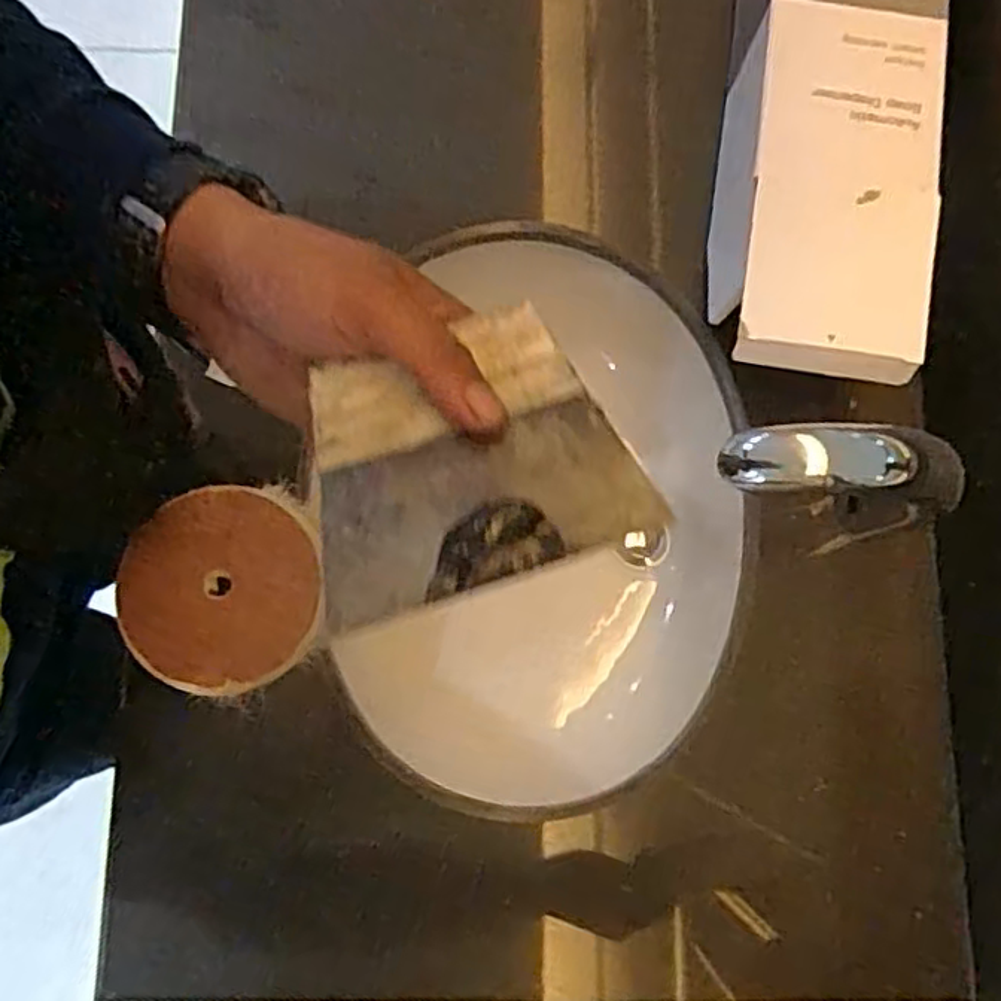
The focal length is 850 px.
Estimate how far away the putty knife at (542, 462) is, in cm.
28.2
